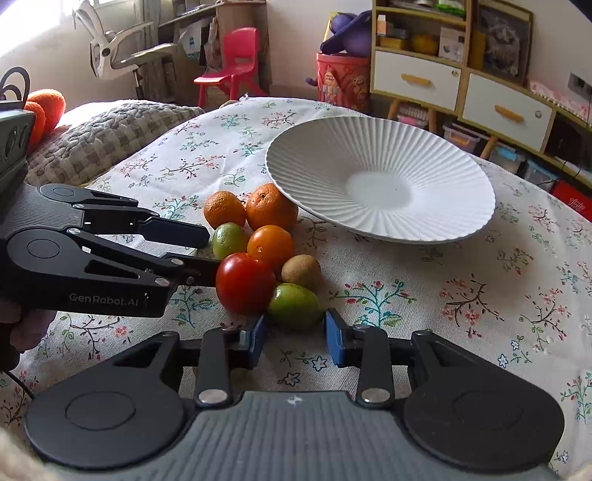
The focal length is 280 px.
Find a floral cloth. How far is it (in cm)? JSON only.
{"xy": [508, 293], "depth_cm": 16.6}
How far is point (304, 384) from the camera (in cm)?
13.4
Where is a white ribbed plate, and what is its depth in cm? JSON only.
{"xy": [383, 179], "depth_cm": 26.1}
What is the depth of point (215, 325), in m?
0.163
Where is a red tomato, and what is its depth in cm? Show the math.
Position in the image: (245, 281)
Edge pixels: (216, 273), (272, 295)
Span in the image = sqrt((272 - 216)^2 + (295 - 273)^2) = 60 px
Physical span ≈ 3.3 cm
Distance = focal length * physical span / span in the image = 280 * 3.3 / 60 = 15.4 cm
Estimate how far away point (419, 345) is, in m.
0.079
